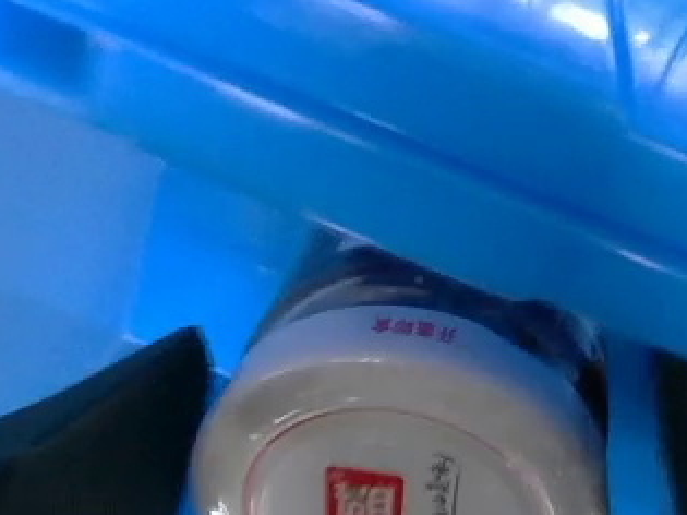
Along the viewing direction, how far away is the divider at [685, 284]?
8.1 cm

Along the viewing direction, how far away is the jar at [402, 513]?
12.3 cm

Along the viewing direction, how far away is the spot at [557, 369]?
11.5 cm

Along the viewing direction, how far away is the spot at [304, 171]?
8.5 cm

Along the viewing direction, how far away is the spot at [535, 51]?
7.9 cm

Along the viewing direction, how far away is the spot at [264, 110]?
8.3 cm

